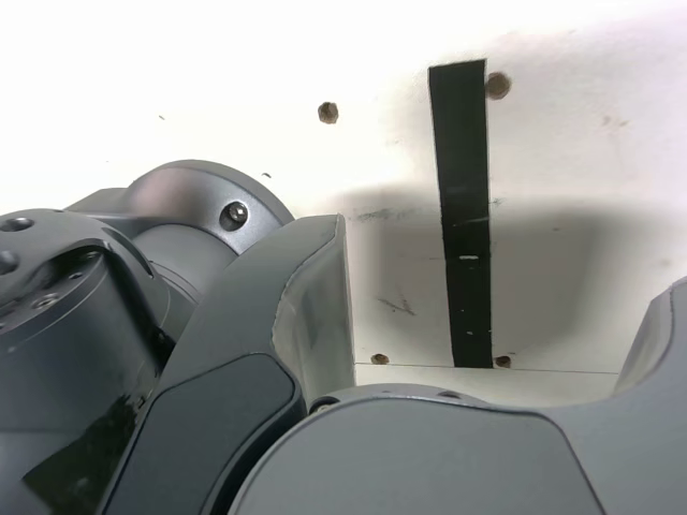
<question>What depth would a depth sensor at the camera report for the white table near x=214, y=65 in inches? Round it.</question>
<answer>7 inches.</answer>
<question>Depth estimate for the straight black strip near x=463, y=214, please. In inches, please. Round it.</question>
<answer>7 inches.</answer>
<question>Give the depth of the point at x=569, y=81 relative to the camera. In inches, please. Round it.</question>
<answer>6 inches.</answer>
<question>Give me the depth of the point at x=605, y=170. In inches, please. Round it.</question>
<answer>6 inches.</answer>
